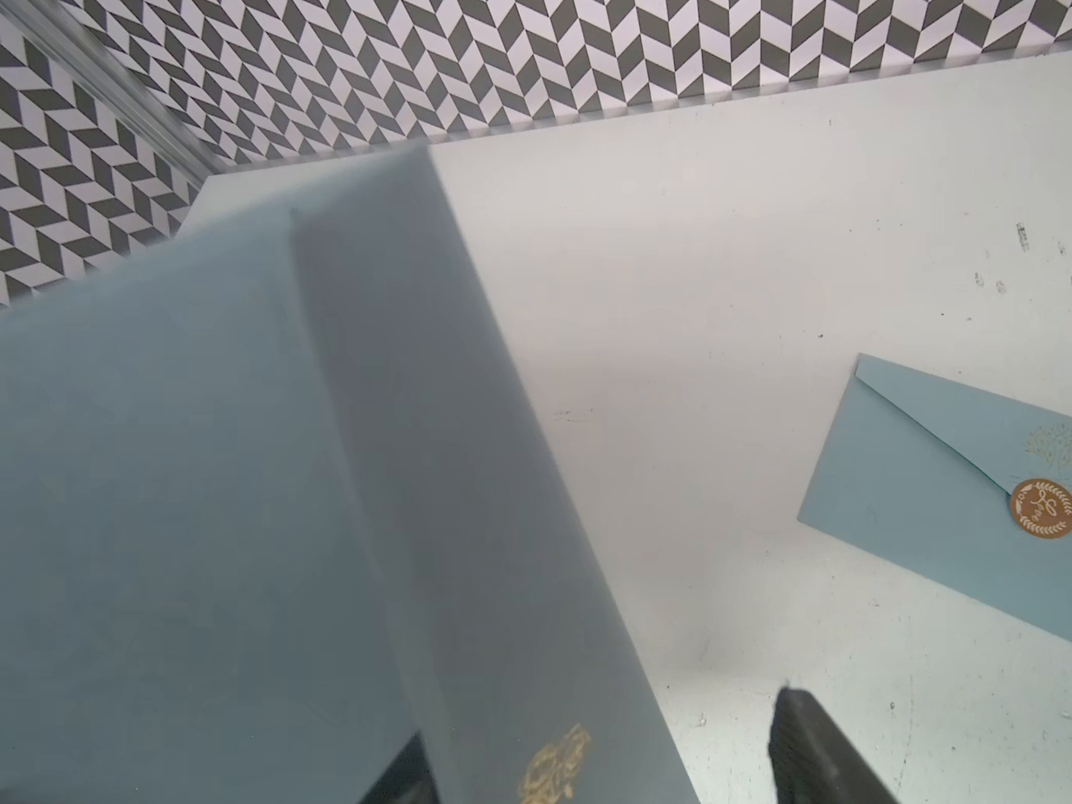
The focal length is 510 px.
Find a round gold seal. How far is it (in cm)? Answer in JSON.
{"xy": [1043, 507], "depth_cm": 26.7}
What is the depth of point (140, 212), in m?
0.565
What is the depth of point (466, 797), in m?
0.082
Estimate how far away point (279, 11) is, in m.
0.450
